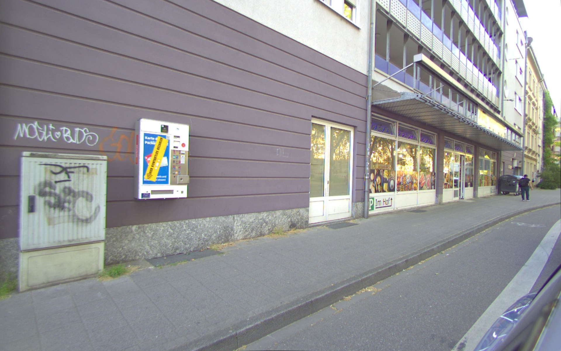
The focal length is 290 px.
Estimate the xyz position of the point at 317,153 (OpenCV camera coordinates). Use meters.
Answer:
(0.98, -0.42, 6.96)

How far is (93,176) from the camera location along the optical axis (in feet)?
11.1

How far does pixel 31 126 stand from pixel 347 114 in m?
6.35

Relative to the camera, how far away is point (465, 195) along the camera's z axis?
15.7m

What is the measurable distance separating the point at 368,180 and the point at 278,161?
11.2ft

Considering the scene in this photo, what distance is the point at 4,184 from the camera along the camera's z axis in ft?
10.1

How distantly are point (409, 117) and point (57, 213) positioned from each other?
1013 cm

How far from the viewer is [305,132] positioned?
6.40m

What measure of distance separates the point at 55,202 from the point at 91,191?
0.35 m

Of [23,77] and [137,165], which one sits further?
[137,165]

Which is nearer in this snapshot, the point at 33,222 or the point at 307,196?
the point at 33,222

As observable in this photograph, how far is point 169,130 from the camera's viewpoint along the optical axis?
404 cm

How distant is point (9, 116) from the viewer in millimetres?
3096

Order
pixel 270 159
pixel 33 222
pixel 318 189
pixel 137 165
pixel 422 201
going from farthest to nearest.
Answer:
pixel 422 201 → pixel 318 189 → pixel 270 159 → pixel 137 165 → pixel 33 222

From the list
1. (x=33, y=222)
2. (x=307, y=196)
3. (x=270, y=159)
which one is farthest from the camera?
(x=307, y=196)

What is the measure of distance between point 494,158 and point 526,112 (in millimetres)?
14872

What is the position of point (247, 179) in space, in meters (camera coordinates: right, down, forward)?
(-0.53, 0.13, 5.33)

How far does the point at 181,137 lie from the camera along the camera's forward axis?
164 inches

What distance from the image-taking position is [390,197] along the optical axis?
9.50 metres

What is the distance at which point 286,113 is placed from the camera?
6.01 metres

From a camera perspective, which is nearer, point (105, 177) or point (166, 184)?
point (105, 177)

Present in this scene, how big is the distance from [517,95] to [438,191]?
20.3 metres

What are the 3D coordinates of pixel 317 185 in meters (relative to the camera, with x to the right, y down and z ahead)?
(0.97, 0.30, 7.00)
